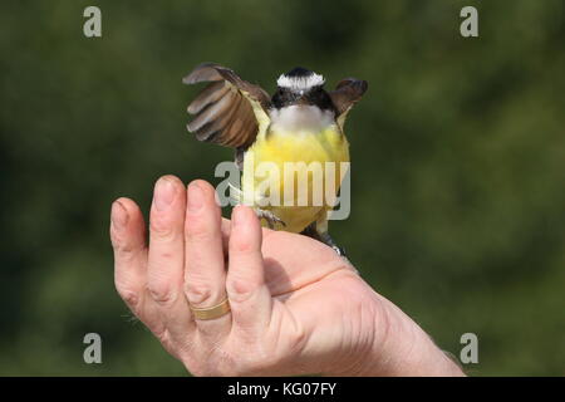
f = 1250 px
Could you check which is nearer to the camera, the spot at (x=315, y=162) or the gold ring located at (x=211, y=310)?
gold ring located at (x=211, y=310)
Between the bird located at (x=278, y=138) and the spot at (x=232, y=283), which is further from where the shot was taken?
bird located at (x=278, y=138)
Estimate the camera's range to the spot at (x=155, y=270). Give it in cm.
60.4
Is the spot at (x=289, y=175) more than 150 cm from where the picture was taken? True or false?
False.
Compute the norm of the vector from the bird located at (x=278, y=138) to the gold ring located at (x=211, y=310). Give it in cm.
24.9
